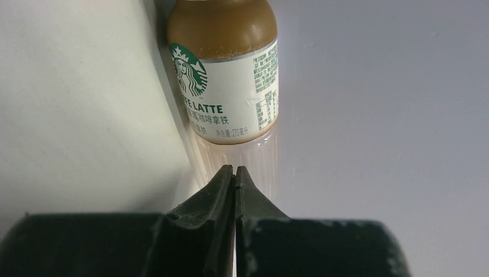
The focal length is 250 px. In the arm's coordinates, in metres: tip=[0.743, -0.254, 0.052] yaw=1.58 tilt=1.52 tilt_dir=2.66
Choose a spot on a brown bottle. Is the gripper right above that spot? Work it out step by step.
Brown bottle: pixel (221, 30)
Where the gripper would land: (193, 169)
Gap right in the picture: about -0.063 m, ignoring height (the point only appears right of the landing spot because of the viewpoint)
Gap up in the picture: about 0.050 m
Picture right, in the arm's axes = (cos(yaw), sin(yaw)) = (cos(1.58), sin(1.58)) = (-0.009, 1.000)
Picture up, in the arm's axes = (-sin(yaw), cos(yaw)) = (-1.000, -0.009)
Move = gap right * picture right + gap up * picture up = -0.063 * (-0.009, 1.000) + 0.050 * (-1.000, -0.009) = (-0.049, -0.063) m
Target = tip + move = (0.743, -0.254) + (-0.049, -0.063) = (0.694, -0.317) m
Distance to move = sqrt((-0.049)^2 + (-0.063)^2) = 0.080 m
Lined up (within 0.02 m)? 0.080 >= 0.02, so no
